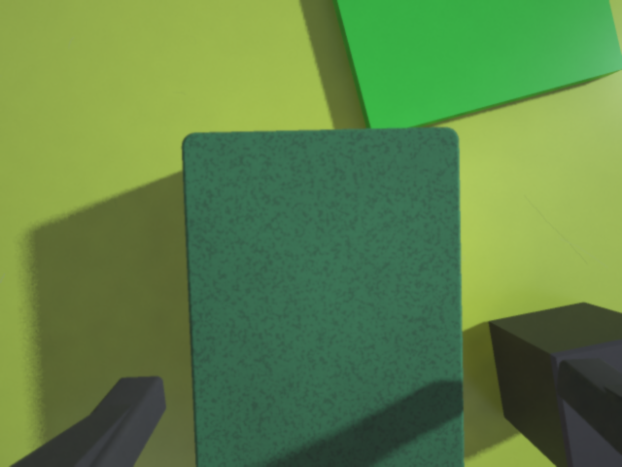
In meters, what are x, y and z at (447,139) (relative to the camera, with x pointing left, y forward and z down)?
(-0.036, 0.104, -0.025)

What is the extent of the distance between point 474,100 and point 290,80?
66 mm

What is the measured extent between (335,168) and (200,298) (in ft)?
0.161

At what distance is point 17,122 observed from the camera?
0.138 metres

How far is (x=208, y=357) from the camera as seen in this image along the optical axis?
0.104 metres

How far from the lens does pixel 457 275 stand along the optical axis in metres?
0.106

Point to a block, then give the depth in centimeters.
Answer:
[535,377], 12.2 centimeters

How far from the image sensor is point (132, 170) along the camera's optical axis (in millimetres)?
140

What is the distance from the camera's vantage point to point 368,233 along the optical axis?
10.5cm

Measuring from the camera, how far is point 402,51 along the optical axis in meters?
0.136

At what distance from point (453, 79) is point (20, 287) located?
6.68 inches

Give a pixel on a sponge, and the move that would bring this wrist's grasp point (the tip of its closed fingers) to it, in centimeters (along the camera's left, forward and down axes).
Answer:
(325, 297), offset (0.8, 1.1, -1.9)

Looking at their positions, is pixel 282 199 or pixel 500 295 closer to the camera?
pixel 282 199

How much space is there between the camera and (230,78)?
0.460 ft

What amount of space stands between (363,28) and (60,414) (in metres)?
0.174

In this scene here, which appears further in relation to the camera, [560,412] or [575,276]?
[575,276]

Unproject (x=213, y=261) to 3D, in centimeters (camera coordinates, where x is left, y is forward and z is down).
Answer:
(2.6, 10.3, 0.7)

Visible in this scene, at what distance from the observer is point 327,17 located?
0.141m

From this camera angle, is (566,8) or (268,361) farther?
(566,8)
